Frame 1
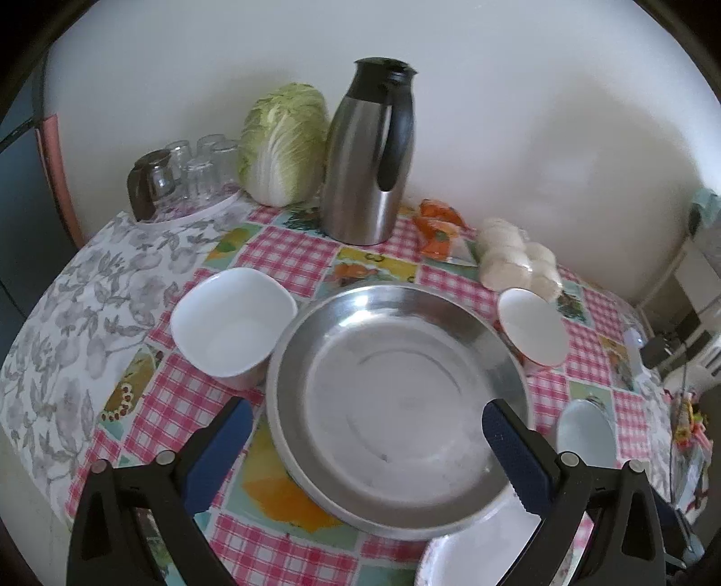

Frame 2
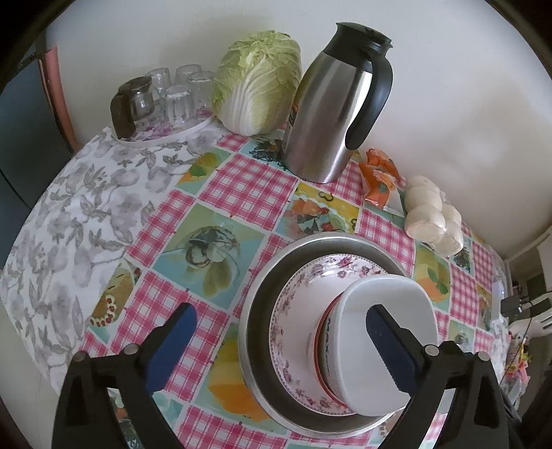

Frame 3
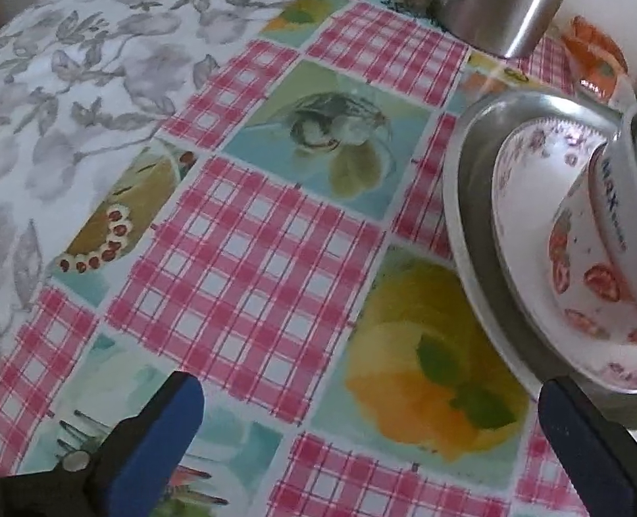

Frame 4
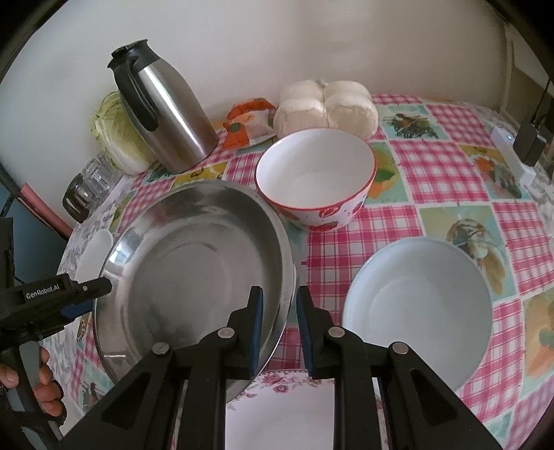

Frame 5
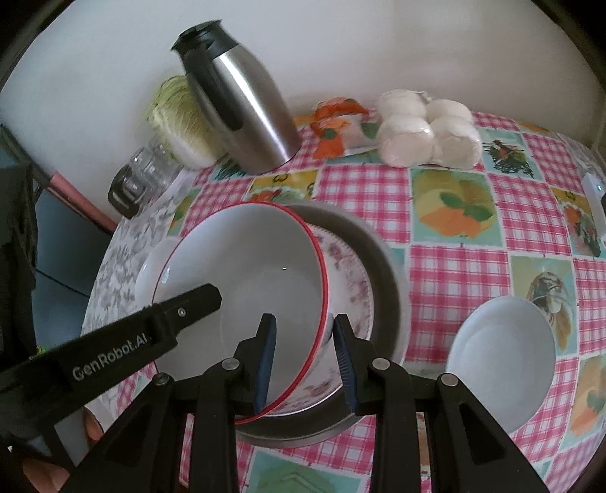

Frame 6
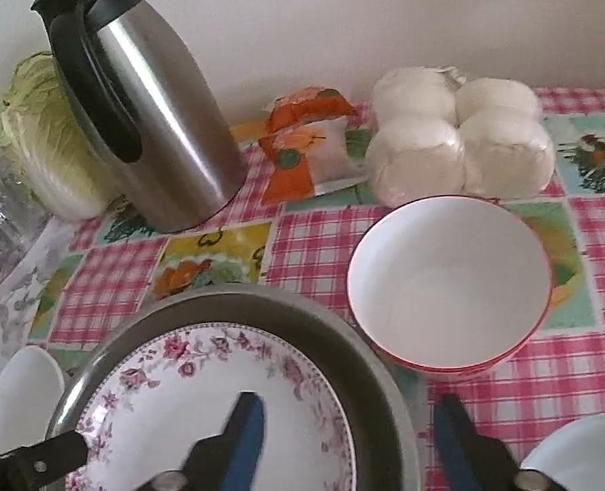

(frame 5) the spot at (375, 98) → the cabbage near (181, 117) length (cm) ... 37
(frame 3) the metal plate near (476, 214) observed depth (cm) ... 18
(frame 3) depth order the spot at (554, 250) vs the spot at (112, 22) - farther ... spot at (112, 22)
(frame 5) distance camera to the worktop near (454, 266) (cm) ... 21
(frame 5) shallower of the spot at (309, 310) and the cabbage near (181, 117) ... spot at (309, 310)
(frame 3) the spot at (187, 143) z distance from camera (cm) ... 25
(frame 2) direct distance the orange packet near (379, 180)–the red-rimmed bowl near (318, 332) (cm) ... 30
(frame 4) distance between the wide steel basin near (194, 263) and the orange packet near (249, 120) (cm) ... 24
